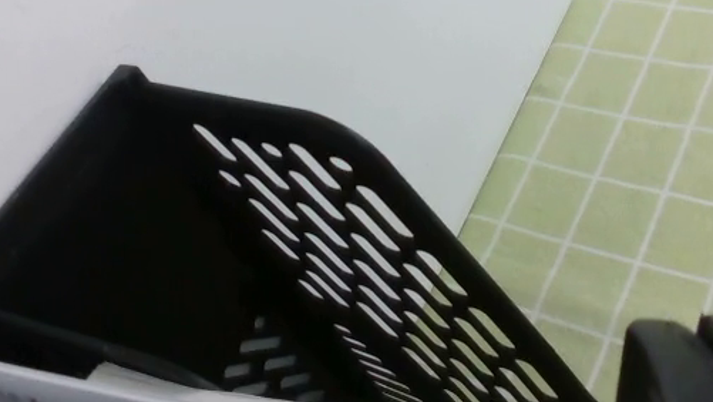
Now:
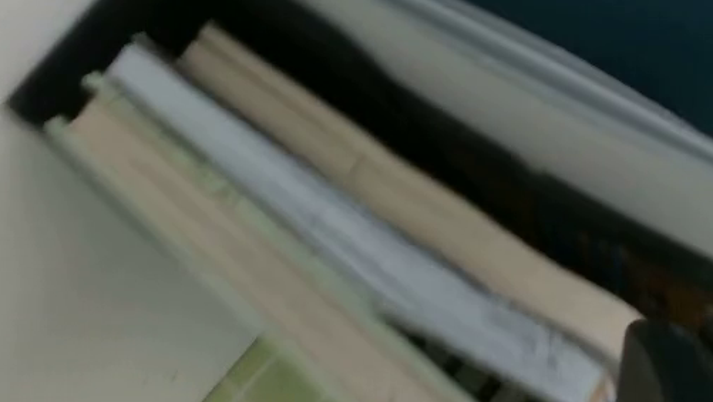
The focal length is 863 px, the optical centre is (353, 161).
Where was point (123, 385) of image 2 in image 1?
out of view
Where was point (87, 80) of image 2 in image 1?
out of view
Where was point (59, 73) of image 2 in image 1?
out of view
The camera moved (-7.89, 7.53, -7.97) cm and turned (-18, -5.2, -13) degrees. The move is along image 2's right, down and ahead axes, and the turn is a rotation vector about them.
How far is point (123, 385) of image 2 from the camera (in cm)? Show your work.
Same point in image 1: out of view, so can't triangulate
Depth ≈ 46.6 cm
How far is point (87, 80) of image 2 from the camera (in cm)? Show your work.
Same point in image 1: out of view, so can't triangulate
Depth ≈ 30.7 cm
